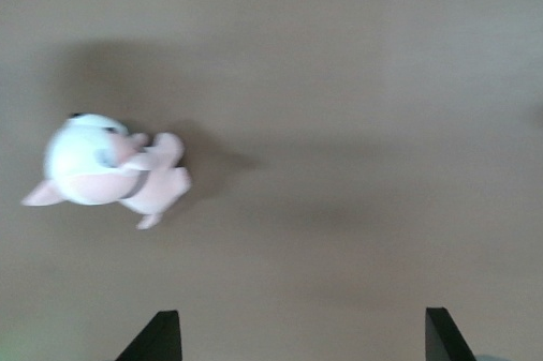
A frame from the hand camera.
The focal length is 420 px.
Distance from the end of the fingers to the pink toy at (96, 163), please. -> roughly 0.415 m
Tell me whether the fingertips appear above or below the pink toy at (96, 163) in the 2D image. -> below
